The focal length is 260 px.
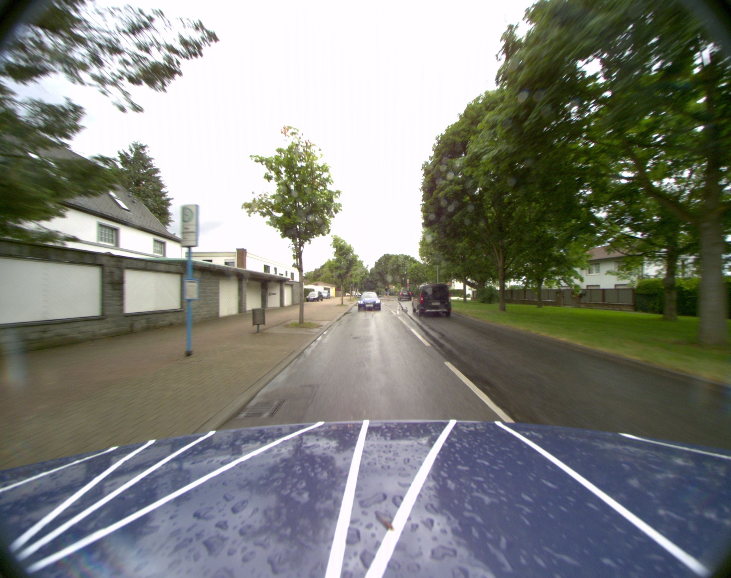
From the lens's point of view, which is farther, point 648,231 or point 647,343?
point 648,231

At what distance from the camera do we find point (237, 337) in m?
8.79

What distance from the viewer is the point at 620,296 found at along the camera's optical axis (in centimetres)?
2174

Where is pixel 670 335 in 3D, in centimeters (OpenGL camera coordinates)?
(957, -139, -809)

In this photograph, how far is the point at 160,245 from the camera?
1797 centimetres

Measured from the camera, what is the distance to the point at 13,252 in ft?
17.6

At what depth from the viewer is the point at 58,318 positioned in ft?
20.4

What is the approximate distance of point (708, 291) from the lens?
5816 millimetres

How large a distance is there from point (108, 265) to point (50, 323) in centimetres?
192

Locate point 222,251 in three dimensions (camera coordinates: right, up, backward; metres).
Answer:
(-18.37, 5.10, -32.76)

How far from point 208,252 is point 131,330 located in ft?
94.0

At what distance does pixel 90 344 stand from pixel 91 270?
1.98m

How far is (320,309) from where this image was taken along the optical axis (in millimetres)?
21752

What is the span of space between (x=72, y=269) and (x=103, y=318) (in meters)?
1.46

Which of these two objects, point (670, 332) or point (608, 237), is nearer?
point (670, 332)

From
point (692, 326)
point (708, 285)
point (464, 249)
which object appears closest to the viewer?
point (708, 285)

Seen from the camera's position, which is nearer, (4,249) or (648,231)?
(4,249)

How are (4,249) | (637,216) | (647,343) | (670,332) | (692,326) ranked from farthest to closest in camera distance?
(692,326) → (637,216) → (670,332) → (647,343) → (4,249)

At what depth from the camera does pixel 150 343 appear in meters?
7.37

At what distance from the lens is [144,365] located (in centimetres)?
548

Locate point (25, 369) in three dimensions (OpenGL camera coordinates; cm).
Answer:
(-658, -149, -494)

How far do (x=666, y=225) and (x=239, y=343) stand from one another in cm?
1494

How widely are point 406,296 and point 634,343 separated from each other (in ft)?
94.9
